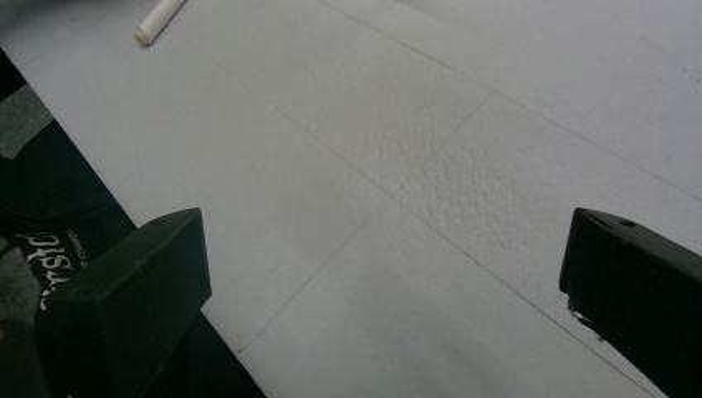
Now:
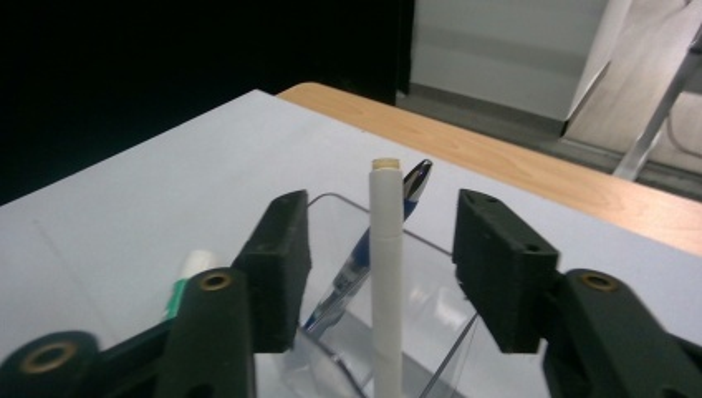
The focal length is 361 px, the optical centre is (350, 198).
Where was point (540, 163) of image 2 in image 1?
out of view
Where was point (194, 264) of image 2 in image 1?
out of view
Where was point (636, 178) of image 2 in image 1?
out of view
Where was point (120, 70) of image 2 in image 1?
out of view
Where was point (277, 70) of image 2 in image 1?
out of view
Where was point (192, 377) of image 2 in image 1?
on the gripper
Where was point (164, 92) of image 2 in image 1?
out of view
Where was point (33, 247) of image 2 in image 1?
out of view
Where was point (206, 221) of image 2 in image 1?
out of view
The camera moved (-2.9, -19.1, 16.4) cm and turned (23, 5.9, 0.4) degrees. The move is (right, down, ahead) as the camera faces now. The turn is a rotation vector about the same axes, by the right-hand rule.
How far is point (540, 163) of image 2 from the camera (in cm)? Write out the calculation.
Match in image 1: out of view, so can't triangulate
Depth ≈ 38.1 cm
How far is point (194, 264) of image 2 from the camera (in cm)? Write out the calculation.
Match in image 1: out of view, so can't triangulate
Depth ≈ 24.7 cm
